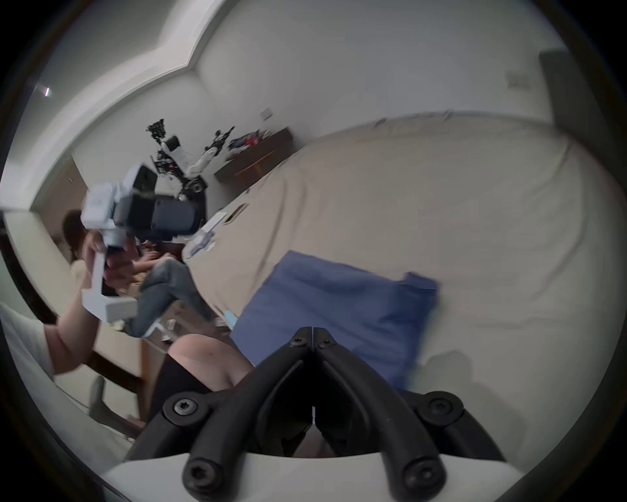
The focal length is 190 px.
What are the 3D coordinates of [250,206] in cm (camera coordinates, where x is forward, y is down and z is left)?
(80.5, -20.5, 28.8)

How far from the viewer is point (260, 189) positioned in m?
0.962

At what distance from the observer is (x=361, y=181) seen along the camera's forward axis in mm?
490

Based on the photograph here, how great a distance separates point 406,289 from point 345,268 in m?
0.102

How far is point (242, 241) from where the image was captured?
57.1 cm

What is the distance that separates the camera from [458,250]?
21.2cm

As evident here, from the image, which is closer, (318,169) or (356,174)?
(356,174)

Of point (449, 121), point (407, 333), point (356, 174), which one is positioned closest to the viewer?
point (407, 333)

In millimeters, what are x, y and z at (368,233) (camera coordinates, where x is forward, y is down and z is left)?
(328, -32, -99)

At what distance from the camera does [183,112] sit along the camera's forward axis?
1445mm

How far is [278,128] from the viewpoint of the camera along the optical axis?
65.00 inches

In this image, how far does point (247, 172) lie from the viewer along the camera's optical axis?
5.123 feet

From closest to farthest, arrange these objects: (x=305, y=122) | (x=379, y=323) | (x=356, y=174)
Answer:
(x=379, y=323), (x=356, y=174), (x=305, y=122)

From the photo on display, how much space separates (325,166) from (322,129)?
39.38 inches

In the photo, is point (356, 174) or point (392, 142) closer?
point (356, 174)

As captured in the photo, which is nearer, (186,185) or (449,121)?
(449,121)

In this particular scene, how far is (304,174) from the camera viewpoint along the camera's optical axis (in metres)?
0.770

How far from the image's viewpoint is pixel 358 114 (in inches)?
44.98

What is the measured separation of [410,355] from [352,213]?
0.305 meters

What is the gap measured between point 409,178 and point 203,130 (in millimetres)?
2449

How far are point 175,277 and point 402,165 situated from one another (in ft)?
3.272

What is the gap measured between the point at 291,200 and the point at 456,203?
0.491m

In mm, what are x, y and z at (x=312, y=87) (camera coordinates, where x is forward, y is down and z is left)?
(1130, -1334, 7)
